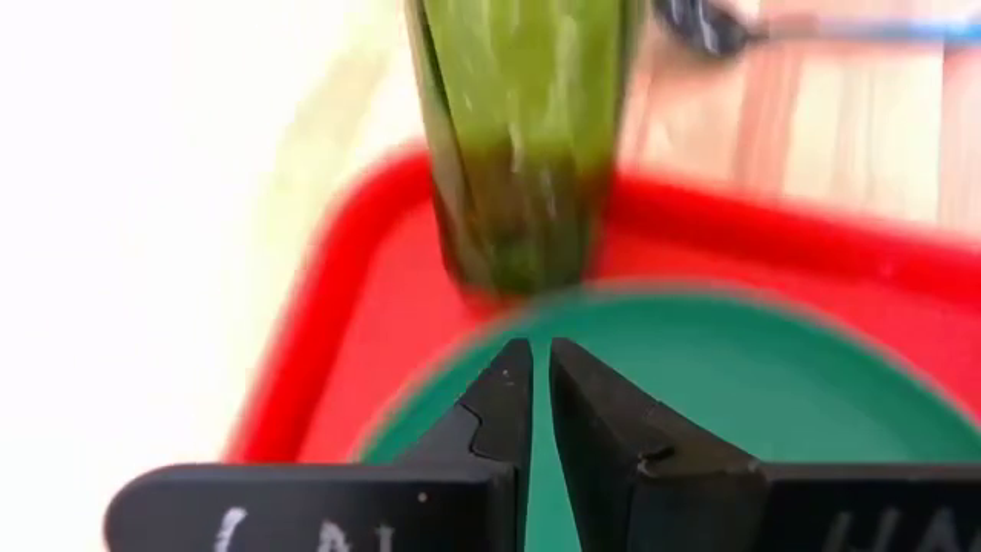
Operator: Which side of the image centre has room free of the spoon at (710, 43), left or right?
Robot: left
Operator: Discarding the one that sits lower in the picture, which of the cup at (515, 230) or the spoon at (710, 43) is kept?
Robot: the spoon
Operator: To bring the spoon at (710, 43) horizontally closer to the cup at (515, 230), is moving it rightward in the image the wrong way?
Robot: yes
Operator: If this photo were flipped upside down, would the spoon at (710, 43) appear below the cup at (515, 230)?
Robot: yes
